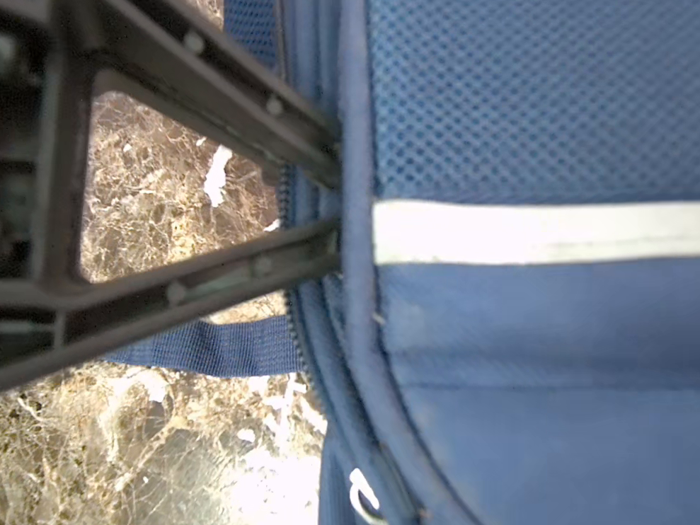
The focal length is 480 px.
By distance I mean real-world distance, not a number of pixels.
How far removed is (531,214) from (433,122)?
0.02 metres

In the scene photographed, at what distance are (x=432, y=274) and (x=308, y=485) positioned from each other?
5.75 inches

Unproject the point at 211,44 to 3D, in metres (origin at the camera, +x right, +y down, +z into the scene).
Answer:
(-0.021, -0.032, 0.077)

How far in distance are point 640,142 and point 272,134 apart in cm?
5.8

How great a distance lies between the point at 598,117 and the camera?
7.3 cm

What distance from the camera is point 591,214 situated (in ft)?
0.23

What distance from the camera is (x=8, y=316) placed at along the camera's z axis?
63 mm

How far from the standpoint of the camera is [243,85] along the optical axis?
0.262 feet

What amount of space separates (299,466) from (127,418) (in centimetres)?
9.0

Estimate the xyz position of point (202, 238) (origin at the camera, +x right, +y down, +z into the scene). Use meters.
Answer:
(-0.074, -0.011, 0.250)

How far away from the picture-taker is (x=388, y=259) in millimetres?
77

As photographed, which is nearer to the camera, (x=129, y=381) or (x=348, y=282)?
(x=348, y=282)

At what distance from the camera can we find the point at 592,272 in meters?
0.07

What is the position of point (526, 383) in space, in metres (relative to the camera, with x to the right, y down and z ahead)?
(0.028, 0.018, 0.074)

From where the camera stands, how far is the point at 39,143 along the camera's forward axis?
6.8 cm

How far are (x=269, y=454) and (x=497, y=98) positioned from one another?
170mm

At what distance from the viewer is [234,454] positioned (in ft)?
0.68

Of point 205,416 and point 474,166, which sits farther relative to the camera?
point 205,416

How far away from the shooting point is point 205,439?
0.21m

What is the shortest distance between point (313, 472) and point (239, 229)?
11.5 cm
